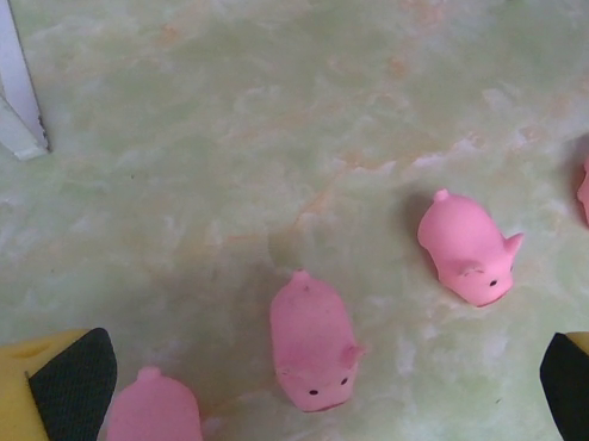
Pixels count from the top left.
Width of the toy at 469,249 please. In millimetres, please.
43 mm
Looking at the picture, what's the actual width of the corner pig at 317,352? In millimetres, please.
30 mm
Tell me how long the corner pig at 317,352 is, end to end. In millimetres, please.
45 mm
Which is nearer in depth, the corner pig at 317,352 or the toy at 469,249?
The corner pig
